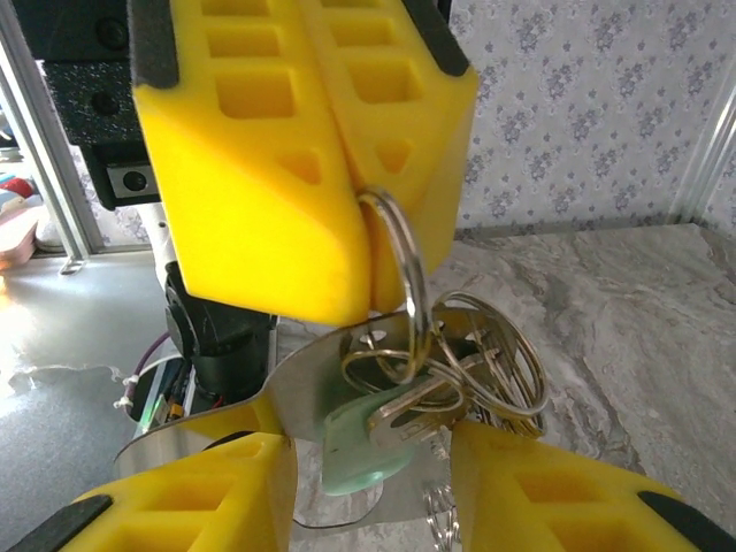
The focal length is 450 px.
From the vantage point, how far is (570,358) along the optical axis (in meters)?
0.496

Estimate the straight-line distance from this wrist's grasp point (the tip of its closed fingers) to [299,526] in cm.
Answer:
30.1

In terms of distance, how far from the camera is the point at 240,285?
6.6 centimetres

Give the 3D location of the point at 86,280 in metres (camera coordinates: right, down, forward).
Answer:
(-0.393, 0.005, 0.620)

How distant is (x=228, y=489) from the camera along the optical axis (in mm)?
69

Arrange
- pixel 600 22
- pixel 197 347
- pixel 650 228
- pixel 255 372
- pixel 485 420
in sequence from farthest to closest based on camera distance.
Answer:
pixel 650 228, pixel 600 22, pixel 255 372, pixel 197 347, pixel 485 420

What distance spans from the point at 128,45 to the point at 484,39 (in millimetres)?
617

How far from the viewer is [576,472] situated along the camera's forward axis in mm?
71

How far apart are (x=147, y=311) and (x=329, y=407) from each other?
1.776 feet

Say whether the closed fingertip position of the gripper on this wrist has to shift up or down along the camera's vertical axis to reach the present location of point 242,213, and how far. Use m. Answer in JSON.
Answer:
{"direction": "up", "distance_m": 0.043}

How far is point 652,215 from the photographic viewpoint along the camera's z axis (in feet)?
2.698

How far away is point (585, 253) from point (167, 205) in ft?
2.349

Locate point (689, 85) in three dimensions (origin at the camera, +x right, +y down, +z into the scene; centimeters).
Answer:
(49.7, -29.7, 69.1)

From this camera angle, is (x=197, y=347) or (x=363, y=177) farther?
(x=197, y=347)

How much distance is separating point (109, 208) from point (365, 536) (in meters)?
0.311

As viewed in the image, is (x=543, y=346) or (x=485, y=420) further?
(x=543, y=346)

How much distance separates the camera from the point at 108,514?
0.200ft

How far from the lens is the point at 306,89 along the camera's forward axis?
0.205 ft

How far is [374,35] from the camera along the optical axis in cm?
7.5

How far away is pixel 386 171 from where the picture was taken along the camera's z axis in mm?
61

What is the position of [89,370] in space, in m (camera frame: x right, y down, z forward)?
(-0.301, 0.101, 0.478)

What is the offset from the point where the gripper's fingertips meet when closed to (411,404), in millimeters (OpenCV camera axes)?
(7, -10, -5)

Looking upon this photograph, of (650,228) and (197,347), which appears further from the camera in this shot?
(650,228)

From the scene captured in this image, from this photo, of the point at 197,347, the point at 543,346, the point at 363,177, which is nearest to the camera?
the point at 363,177

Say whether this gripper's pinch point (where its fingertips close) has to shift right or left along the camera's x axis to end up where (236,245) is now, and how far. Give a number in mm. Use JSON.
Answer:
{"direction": "left", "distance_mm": 19}

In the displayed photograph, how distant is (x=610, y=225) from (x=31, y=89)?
915 mm

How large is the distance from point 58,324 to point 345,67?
24.06 inches
